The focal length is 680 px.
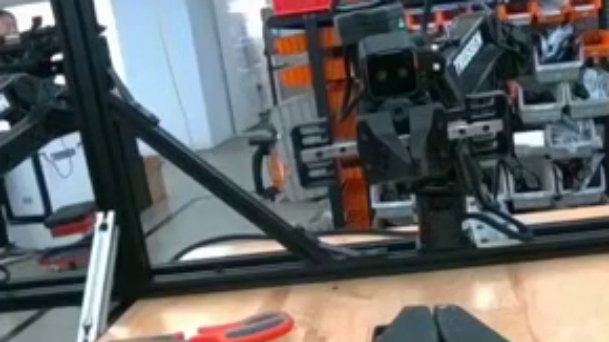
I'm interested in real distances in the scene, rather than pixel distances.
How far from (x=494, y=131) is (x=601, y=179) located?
1.719 meters

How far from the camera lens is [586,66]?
2.055 m

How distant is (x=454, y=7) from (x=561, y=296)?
1.692 metres

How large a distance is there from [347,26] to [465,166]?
0.165 m

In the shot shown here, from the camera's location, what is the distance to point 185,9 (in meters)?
5.117

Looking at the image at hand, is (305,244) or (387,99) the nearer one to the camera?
(387,99)

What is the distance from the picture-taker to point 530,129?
2.117m

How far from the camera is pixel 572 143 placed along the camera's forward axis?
206.1 cm

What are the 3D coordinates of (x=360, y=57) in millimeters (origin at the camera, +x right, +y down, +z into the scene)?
(49, -96, 586)

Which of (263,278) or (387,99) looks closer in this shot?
(387,99)

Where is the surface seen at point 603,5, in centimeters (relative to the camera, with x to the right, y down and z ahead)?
(93.0, -51.5, 206.6)

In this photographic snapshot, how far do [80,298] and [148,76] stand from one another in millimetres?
4528

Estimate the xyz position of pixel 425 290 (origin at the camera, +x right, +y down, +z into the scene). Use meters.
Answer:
(0.126, 0.125, 0.693)

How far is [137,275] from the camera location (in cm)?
78.4

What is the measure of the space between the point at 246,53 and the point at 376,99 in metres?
4.730

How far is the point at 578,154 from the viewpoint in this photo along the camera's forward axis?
2070 mm

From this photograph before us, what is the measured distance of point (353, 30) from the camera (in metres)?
0.619

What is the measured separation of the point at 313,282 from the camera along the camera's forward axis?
764 mm

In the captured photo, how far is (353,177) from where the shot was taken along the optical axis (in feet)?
2.072

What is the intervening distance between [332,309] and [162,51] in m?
4.691
